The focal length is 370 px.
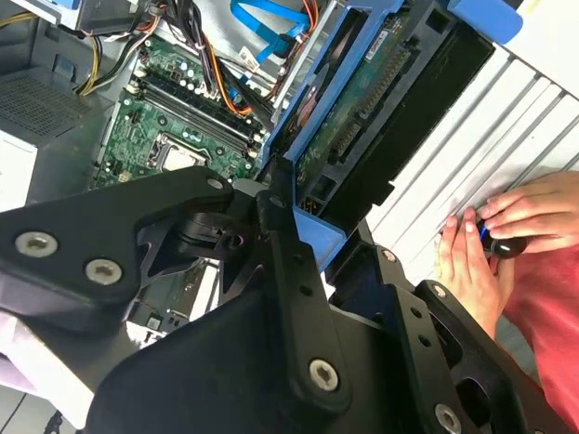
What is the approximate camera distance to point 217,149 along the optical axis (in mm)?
449

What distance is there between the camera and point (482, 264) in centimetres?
48.4

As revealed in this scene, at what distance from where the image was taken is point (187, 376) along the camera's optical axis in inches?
2.47

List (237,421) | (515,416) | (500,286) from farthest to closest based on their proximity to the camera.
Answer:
1. (500,286)
2. (515,416)
3. (237,421)

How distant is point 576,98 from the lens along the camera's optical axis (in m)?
0.428

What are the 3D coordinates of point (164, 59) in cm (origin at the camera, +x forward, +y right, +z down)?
(39.9, -13.6, -17.2)

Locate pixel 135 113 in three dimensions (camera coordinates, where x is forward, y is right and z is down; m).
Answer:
(0.423, -0.179, -0.120)

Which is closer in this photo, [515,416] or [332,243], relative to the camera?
[515,416]

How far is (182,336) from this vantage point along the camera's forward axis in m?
0.069

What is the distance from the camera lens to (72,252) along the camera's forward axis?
0.224 feet

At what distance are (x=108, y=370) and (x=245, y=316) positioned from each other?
28mm

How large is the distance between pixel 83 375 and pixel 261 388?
30 mm

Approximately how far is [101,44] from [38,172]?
147mm

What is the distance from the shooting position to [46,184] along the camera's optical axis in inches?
14.06

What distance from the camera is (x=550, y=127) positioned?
446mm

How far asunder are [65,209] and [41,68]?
0.441 metres

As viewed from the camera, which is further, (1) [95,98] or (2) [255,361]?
(1) [95,98]

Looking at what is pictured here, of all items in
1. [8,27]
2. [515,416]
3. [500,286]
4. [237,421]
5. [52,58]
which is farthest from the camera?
[500,286]

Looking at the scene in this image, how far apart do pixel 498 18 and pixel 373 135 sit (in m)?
0.045

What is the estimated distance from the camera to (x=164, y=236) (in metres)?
0.102

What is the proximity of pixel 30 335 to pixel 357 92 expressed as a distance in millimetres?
111

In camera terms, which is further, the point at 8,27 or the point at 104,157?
the point at 104,157

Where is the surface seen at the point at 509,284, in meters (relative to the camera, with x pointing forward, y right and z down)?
(0.519, 0.312, 0.096)
